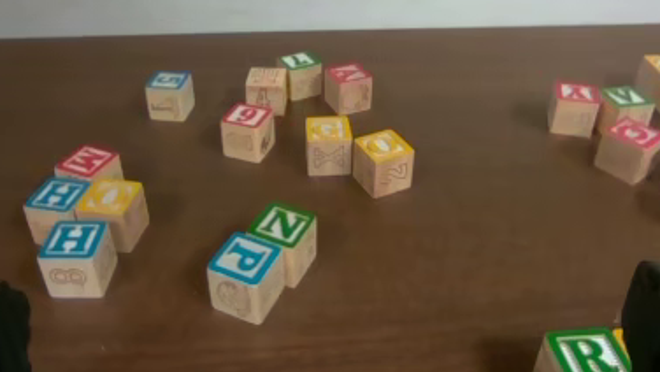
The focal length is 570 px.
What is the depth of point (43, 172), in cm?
41.5
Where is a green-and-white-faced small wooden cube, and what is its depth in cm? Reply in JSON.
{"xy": [285, 225], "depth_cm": 31.6}
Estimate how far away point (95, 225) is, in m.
0.317
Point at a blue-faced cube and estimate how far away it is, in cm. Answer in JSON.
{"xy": [79, 253], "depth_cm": 29.9}
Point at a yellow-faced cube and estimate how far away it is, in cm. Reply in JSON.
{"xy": [383, 151], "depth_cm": 37.9}
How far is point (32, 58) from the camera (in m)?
0.585
